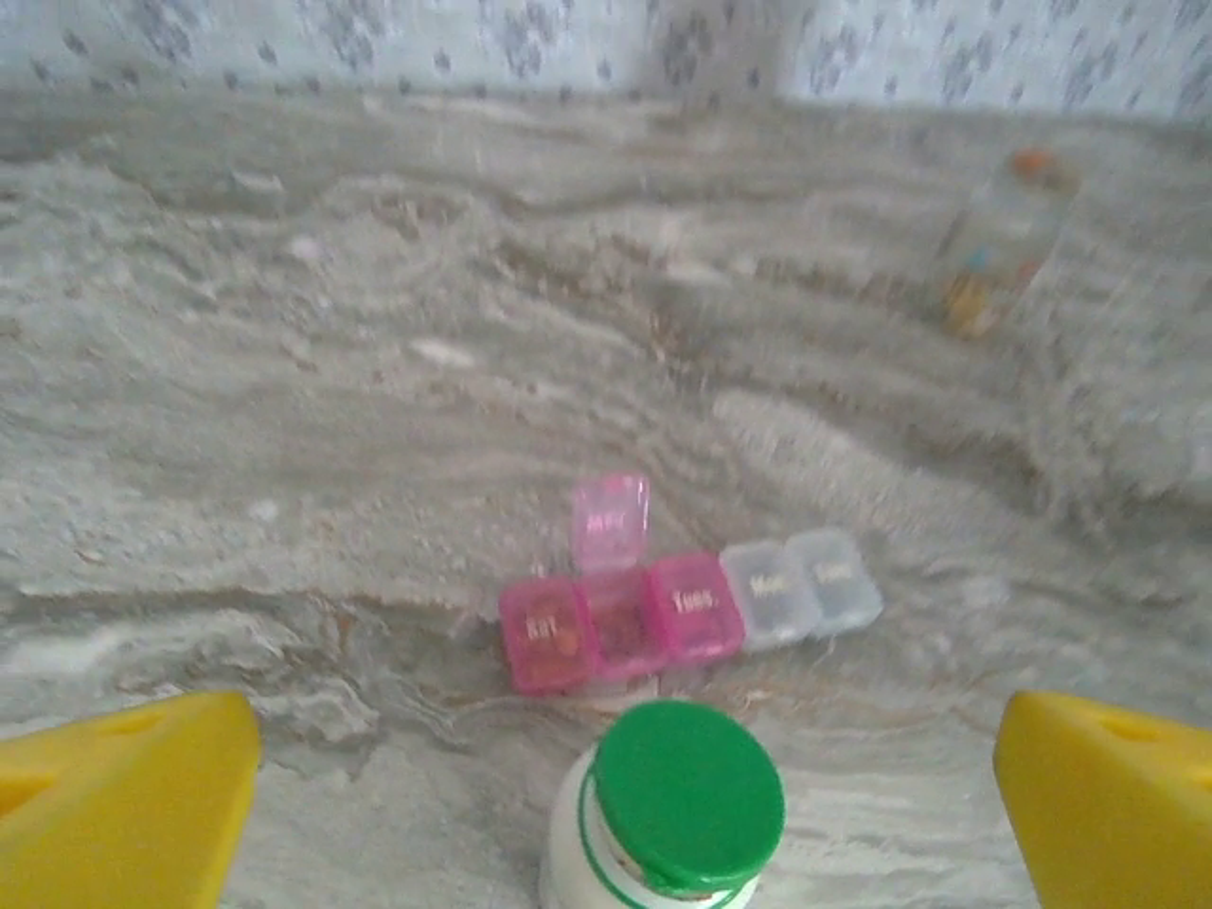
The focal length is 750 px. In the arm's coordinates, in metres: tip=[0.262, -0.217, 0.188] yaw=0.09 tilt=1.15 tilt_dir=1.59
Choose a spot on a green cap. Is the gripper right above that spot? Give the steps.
Green cap: at (686, 798)
Where the gripper would land: (564, 874)
Offset right in the image: about 0.021 m
Offset up in the image: about 0.009 m
Image right, in the arm's axes = (cos(yaw), sin(yaw)) = (cos(0.09), sin(0.09)) = (0.996, 0.090)
Image up, in the arm's axes = (-sin(yaw), cos(yaw)) = (-0.090, 0.996)
Move = offset right * image right + offset up * image up = 0.021 * (0.996, 0.090) + 0.009 * (-0.090, 0.996) = (0.020, 0.011) m
Target = tip + move = (0.262, -0.217) + (0.020, 0.011) = (0.282, -0.206) m
Distance to move = sqrt(0.020^2 + 0.011^2) = 0.023 m
Lined up (within 0.02 m)? 0.023 >= 0.02, so no
